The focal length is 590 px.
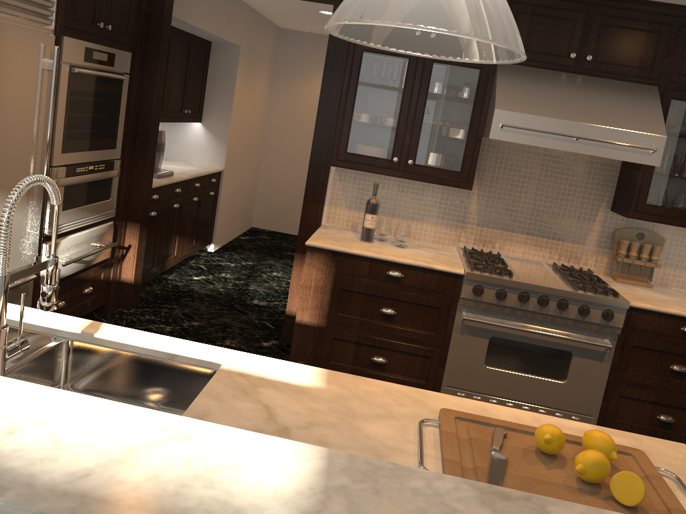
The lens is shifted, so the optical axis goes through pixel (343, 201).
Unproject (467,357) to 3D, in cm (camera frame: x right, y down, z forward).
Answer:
(73, 91, 346)

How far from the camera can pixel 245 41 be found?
20.1 feet

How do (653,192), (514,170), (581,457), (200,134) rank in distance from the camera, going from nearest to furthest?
(581,457), (653,192), (514,170), (200,134)

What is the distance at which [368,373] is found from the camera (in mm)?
3565

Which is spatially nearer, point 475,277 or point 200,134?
point 475,277

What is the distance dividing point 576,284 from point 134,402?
2.51 meters

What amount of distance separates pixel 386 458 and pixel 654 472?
2.27 feet

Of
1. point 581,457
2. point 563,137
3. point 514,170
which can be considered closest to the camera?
point 581,457

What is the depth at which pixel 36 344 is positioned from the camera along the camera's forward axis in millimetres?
1814

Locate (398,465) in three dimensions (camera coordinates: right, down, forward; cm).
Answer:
(10, 47, 104)

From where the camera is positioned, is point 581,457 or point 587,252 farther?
point 587,252

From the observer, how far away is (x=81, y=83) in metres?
3.37

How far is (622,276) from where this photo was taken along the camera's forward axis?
3841 millimetres

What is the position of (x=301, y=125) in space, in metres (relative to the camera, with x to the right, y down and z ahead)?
(-0.54, -0.97, 7.59)

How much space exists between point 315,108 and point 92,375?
6.00 m

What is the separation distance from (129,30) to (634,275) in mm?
3629

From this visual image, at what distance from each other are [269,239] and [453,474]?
19.9ft

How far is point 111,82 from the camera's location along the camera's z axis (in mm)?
3697

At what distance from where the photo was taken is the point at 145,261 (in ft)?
15.4

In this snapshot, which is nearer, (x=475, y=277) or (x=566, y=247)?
(x=475, y=277)

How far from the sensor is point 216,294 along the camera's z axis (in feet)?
16.5

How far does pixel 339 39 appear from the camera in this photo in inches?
154

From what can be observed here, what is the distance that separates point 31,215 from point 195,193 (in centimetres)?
242
